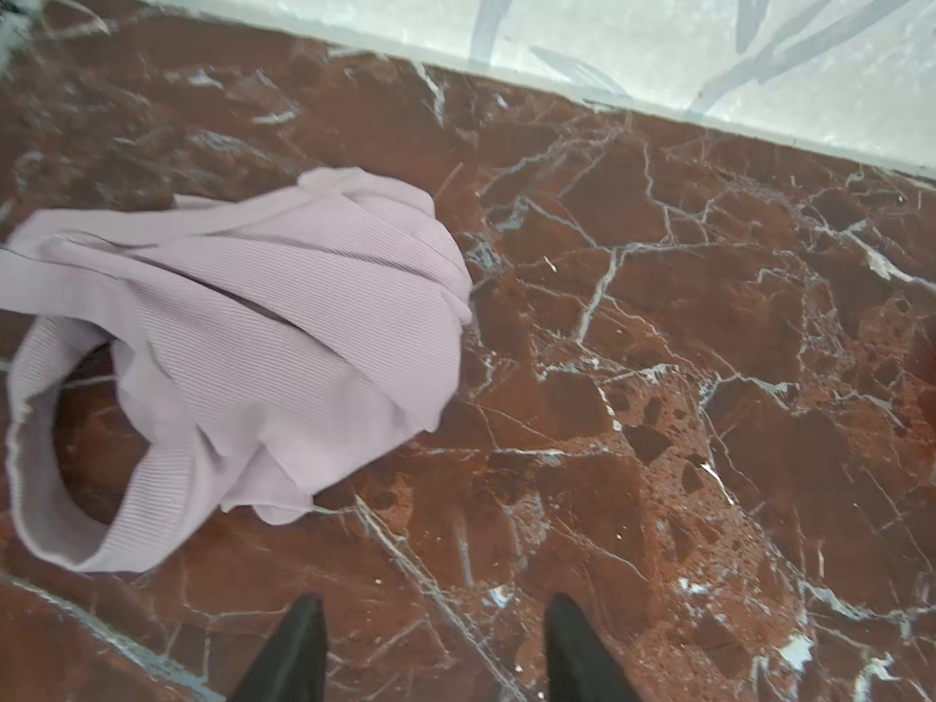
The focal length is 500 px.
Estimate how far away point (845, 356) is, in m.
0.362
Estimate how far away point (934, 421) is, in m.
0.353
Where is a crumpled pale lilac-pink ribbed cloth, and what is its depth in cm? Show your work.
Pixel: (256, 345)
Opposite edges: (8, 404), (461, 336)
Apparent size = sqrt((461 - 8)^2 + (404 - 336)^2) = 458 px
True size ≈ 21.8 cm
Distance from the camera = focal length * true size / apparent size = 500 * 21.8 / 458 = 23.8 cm
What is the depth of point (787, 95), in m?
0.438
